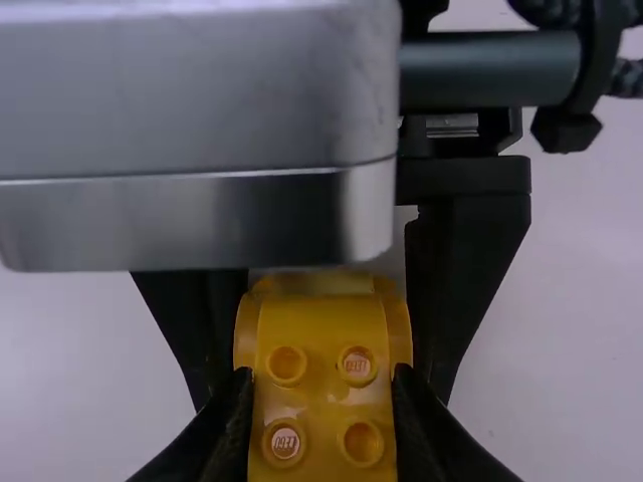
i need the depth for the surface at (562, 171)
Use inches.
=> 7.3 inches
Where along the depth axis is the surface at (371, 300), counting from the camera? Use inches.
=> 3.9 inches
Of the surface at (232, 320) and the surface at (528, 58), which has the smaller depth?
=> the surface at (528, 58)
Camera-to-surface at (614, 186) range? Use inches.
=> 7.1 inches
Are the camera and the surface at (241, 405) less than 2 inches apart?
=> no
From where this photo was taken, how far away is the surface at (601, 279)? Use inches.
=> 6.2 inches
